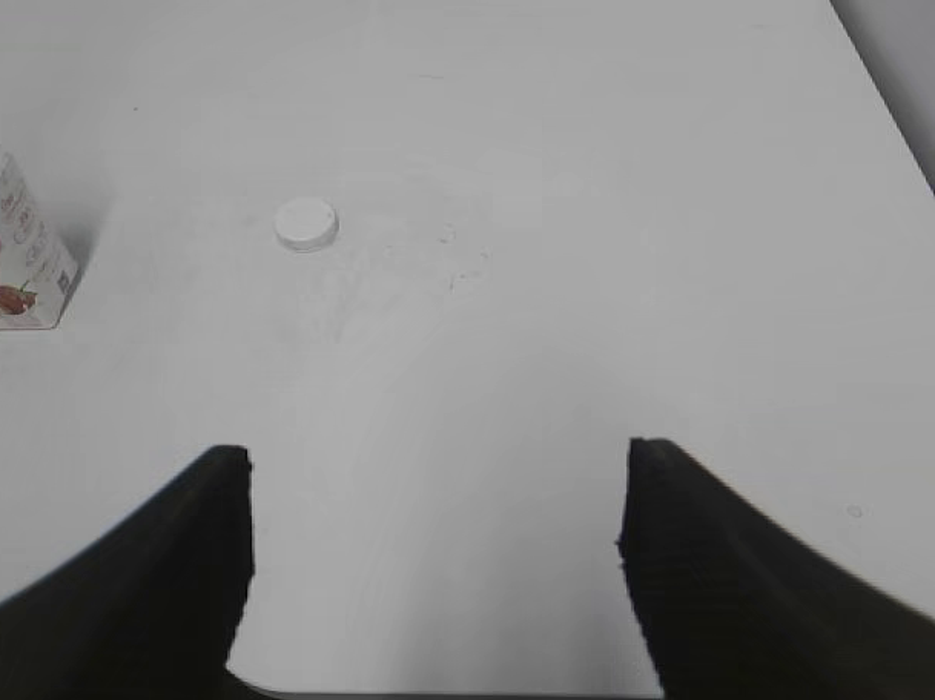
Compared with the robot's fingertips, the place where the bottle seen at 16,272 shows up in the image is higher.
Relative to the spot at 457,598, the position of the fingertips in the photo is higher.
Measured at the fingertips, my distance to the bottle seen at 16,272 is 37.9 centimetres.
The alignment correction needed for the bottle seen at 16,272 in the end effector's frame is 22.5 centimetres left and 6.4 centimetres down.
